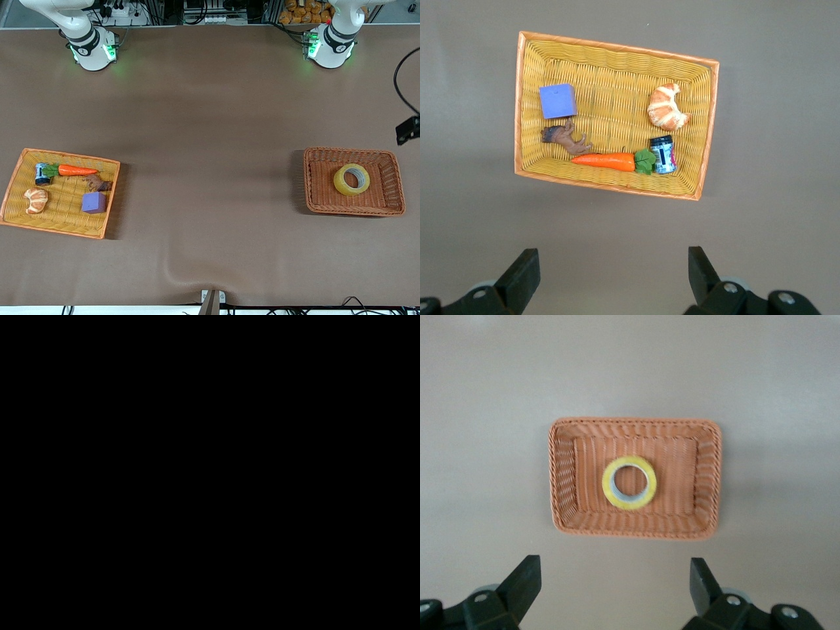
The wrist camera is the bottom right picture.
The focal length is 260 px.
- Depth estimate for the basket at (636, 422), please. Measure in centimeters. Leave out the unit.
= 50.2
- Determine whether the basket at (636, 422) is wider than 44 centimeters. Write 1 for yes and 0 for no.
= 0
